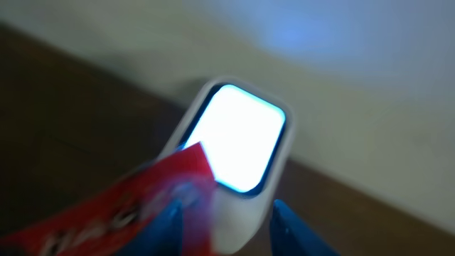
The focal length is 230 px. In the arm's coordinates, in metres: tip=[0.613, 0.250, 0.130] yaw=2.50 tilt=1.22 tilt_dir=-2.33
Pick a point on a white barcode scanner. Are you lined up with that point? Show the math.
White barcode scanner: at (239, 120)
Going straight down, the gripper lands: below the image
Error right in the image ≈ 0.028 m
Error up in the image ≈ 0.112 m
Image right, in the arm's axes = (cos(yaw), sin(yaw)) = (cos(2.50), sin(2.50)) = (-0.801, 0.598)
Image up, in the arm's axes = (-sin(yaw), cos(yaw)) = (-0.598, -0.801)
Move = error right × image right + error up × image up = 0.028 × (-0.801, 0.598) + 0.112 × (-0.598, -0.801) = (-0.089, -0.073) m
Target = tip + move = (0.613, 0.250) + (-0.089, -0.073) = (0.524, 0.177) m
Distance to move = √((-0.089)² + (-0.073)²) = 0.115 m
Lined up (within 0.02 m)? 0.115 ≥ 0.02, so no
